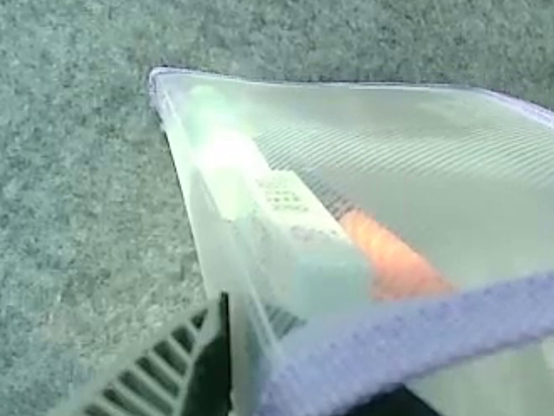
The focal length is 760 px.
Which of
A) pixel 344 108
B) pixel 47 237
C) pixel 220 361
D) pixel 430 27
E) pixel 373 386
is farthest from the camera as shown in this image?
pixel 430 27

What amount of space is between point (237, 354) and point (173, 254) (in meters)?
0.150

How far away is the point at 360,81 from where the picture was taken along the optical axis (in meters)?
0.307

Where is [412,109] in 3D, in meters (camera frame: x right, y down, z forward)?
(0.054, -0.039, 0.299)

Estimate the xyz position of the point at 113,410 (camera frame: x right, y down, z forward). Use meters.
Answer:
(-0.022, 0.027, 0.103)

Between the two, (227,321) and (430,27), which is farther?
(430,27)

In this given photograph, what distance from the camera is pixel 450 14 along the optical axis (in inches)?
12.67

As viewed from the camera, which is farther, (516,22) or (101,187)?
(516,22)

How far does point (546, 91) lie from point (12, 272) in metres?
0.232

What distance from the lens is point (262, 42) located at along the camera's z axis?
0.298 meters

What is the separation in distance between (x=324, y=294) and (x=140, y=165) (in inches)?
6.84

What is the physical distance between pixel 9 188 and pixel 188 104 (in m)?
0.069

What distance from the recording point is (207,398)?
11.8cm

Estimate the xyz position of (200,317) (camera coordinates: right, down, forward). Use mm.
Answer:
(-13, 19, 134)

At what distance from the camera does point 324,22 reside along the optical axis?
30.6 cm

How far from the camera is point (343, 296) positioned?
0.118 m

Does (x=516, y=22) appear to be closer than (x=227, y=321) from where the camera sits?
No

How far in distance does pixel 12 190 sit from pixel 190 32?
0.088 meters

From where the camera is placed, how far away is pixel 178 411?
103 mm

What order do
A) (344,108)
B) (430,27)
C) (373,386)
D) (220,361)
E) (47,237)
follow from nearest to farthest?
1. (373,386)
2. (220,361)
3. (47,237)
4. (344,108)
5. (430,27)

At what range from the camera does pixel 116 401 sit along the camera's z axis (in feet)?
0.348

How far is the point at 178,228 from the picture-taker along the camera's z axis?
281 mm
